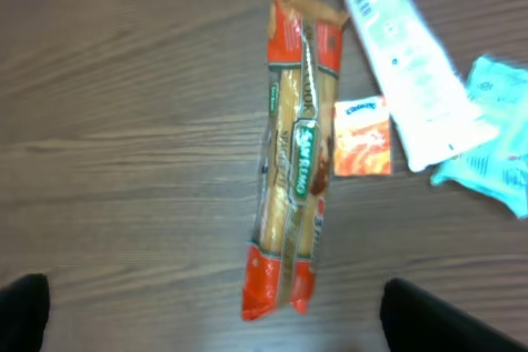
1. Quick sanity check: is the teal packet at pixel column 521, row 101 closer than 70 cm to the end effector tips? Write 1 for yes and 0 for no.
1
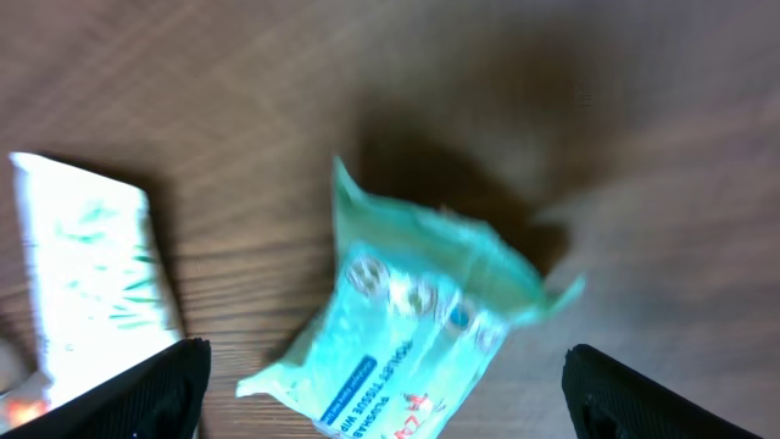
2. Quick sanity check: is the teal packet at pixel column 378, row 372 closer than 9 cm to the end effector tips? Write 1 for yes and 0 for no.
1
